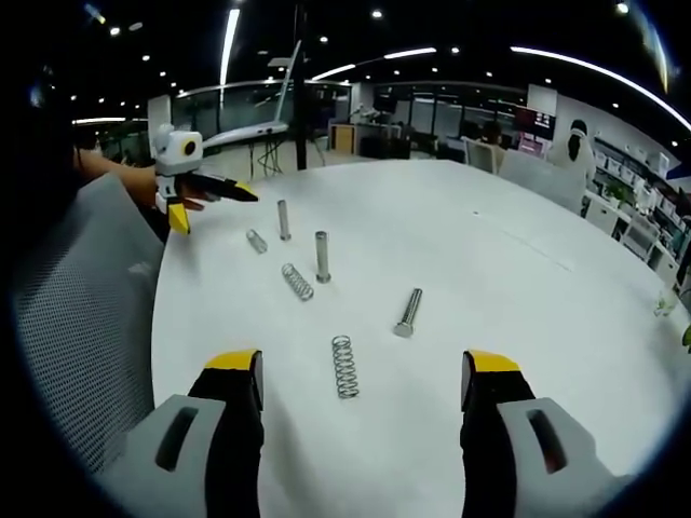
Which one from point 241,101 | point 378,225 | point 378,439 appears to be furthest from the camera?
point 241,101

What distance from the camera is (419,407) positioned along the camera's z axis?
13.7cm

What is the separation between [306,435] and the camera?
0.117 metres

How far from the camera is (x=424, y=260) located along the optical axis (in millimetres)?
295

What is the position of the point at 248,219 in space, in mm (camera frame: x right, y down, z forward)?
(-196, -67, 390)

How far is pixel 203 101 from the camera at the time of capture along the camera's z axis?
340.2 centimetres

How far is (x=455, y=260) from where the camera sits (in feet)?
0.975

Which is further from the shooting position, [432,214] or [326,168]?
[326,168]

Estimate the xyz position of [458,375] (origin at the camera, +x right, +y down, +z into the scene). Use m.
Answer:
(0.086, 0.099, 0.157)

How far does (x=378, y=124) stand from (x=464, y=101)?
2024 mm

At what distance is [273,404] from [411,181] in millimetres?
637

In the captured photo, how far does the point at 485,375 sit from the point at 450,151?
4852mm

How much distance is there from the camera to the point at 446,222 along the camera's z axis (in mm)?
400

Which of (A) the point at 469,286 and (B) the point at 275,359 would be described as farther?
(A) the point at 469,286

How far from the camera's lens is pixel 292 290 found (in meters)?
0.239

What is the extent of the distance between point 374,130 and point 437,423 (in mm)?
5173

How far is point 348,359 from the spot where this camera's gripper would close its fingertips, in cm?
5.4

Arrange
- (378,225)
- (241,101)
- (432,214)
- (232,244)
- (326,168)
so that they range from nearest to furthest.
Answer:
(232,244)
(378,225)
(432,214)
(326,168)
(241,101)

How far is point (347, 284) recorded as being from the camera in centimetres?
25.2

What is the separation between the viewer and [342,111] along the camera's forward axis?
4937 millimetres

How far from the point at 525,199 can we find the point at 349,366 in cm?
82.7

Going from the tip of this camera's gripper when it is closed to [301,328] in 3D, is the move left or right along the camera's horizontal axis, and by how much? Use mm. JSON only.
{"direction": "left", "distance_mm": 52}

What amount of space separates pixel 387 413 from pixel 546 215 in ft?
2.424

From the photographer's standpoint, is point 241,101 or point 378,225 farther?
point 241,101

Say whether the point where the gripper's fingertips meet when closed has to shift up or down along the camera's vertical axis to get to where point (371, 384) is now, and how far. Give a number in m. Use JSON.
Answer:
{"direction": "down", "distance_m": 0.036}

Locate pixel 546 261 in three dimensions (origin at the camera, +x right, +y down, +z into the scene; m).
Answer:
(0.343, 0.011, 0.303)

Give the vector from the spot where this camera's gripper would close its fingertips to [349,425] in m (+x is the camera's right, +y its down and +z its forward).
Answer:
(-0.008, 0.055, 0.001)
